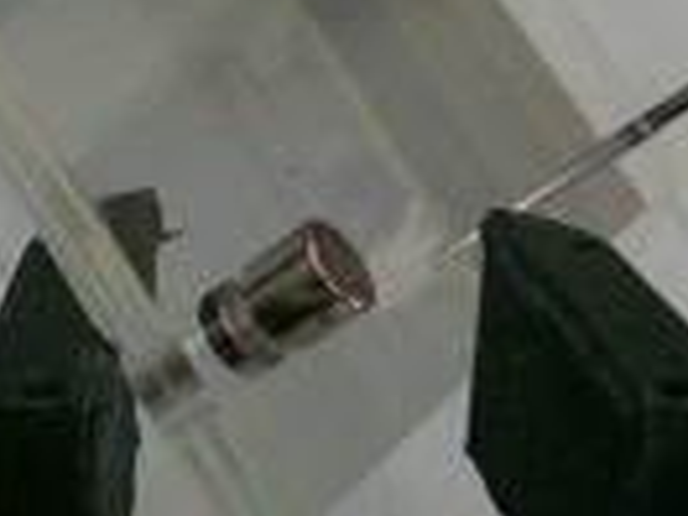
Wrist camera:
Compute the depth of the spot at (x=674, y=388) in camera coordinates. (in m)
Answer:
0.078 metres
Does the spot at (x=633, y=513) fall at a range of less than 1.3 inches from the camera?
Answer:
No
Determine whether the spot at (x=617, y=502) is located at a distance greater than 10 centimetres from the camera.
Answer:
No
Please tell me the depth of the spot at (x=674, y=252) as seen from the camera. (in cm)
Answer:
27.5 centimetres
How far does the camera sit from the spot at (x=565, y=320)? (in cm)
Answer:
8.8 centimetres
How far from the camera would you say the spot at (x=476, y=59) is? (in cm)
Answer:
26.5 centimetres
